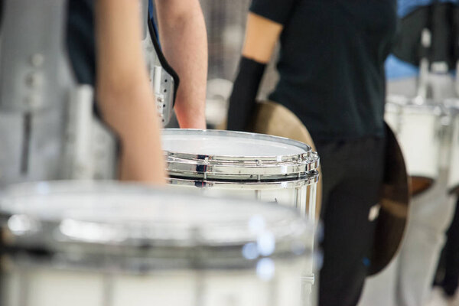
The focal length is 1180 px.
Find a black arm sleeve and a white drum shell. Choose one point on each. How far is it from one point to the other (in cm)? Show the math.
Black arm sleeve: at (244, 93), depth ≈ 263.7 cm
White drum shell: at (259, 191), depth ≈ 201.0 cm
Gap in the image plane ≈ 20.0 cm
Depth gap = 263.7 - 201.0 = 62.7 cm
Distance = √(gap in the image plane² + depth gap²) = √(20.0² + 62.7²) = 65.8 cm
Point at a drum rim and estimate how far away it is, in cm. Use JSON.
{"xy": [237, 159], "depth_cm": 199.8}
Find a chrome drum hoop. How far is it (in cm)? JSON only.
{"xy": [239, 162], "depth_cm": 199.7}
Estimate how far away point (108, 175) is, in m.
1.477
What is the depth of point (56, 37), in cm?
146.3
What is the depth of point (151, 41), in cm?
197.7
